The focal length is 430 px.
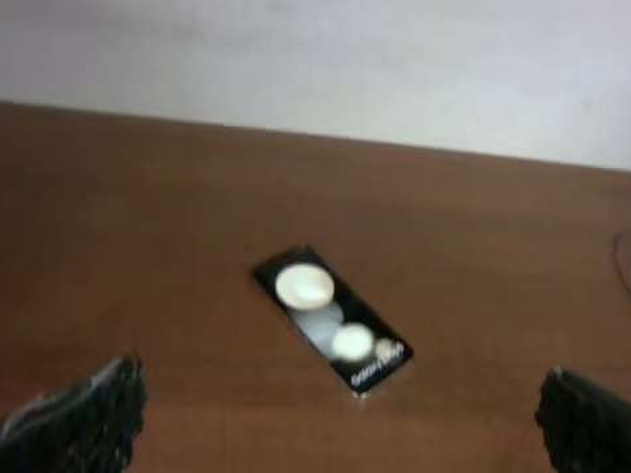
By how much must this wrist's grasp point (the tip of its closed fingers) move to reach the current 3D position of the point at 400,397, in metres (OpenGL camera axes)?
(0.063, -0.099, -0.252)

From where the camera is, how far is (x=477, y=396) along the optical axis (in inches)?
13.86

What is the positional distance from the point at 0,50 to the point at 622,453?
0.741 metres

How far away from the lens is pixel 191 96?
2.006 ft

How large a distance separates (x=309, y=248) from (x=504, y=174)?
0.341m

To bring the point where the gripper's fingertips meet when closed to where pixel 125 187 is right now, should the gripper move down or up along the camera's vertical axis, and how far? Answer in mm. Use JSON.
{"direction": "up", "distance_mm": 91}

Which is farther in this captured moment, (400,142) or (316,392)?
(400,142)

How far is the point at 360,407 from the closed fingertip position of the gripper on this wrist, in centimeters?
26.6

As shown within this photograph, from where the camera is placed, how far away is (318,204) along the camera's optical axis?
1.709 ft

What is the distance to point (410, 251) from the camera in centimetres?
47.5

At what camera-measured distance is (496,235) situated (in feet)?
1.671

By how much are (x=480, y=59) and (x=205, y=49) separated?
36.4cm

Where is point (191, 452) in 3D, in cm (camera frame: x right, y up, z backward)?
(-8.7, -15.2, -30.6)

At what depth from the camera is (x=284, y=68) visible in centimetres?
57.9

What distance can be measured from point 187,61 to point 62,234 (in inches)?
10.93

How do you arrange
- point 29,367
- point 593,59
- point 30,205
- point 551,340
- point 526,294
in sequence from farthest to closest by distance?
point 593,59, point 30,205, point 526,294, point 551,340, point 29,367

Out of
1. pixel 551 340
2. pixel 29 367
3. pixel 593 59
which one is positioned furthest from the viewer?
pixel 593 59

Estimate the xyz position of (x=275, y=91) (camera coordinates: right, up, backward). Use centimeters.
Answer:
(-5.4, 20.2, -59.9)

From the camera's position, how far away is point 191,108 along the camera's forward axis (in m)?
0.622

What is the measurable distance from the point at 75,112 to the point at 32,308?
0.344m

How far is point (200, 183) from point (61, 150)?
0.597 feet

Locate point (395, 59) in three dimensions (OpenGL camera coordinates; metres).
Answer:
(0.107, 0.236, -0.563)

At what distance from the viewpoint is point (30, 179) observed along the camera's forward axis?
19.99 inches

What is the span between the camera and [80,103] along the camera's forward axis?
2.048 ft

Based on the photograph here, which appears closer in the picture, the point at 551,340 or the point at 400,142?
the point at 551,340

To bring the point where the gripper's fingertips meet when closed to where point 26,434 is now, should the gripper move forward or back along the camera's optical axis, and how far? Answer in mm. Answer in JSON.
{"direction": "back", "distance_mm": 28}

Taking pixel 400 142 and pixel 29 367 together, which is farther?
pixel 400 142
